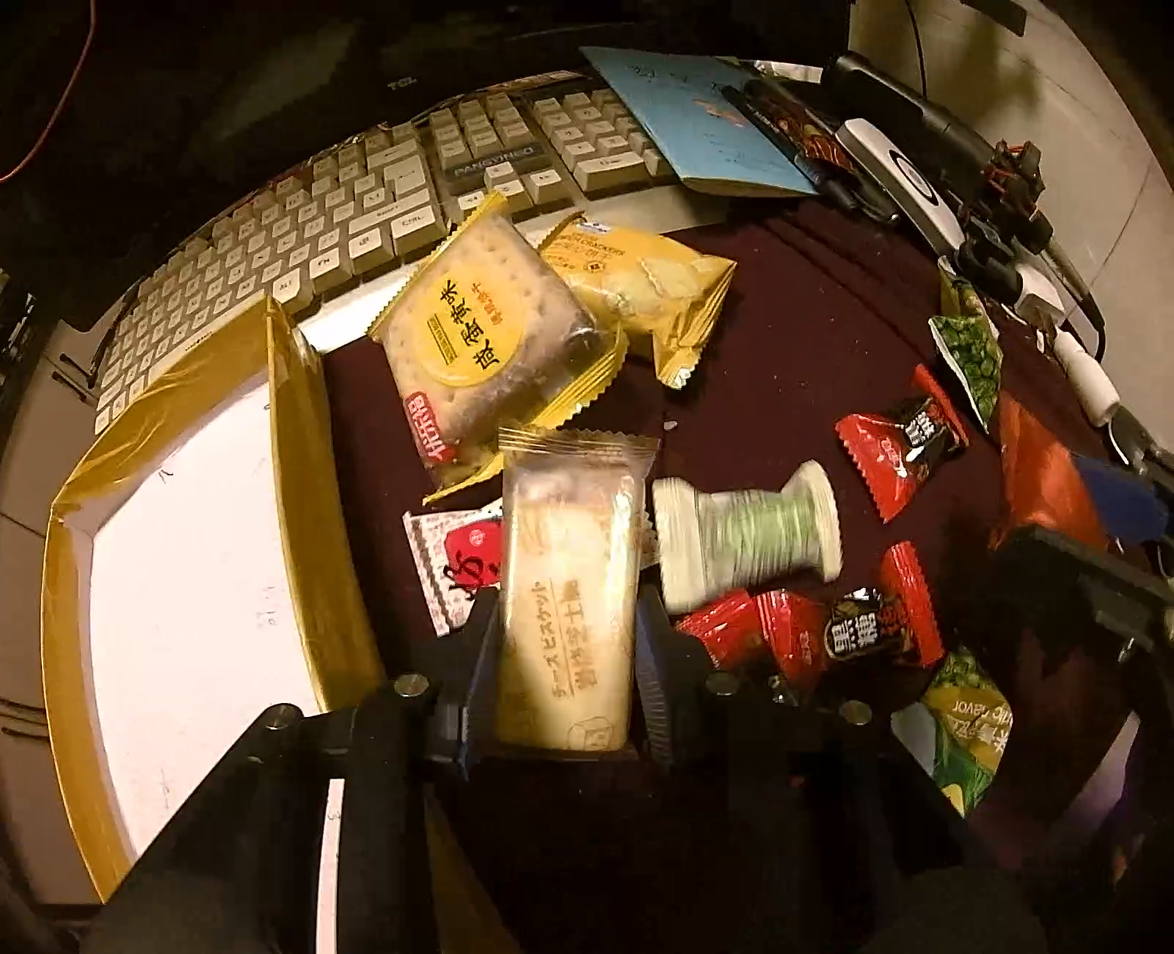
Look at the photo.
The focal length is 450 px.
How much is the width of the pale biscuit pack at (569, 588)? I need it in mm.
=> 34mm
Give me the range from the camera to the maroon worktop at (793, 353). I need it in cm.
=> 15.3cm
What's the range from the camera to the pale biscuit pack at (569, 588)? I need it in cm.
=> 10.9cm
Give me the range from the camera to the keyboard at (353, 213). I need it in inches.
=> 7.4in
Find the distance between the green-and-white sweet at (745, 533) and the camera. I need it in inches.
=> 4.5in
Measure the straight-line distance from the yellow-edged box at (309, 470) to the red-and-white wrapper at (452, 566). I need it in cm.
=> 5.9cm
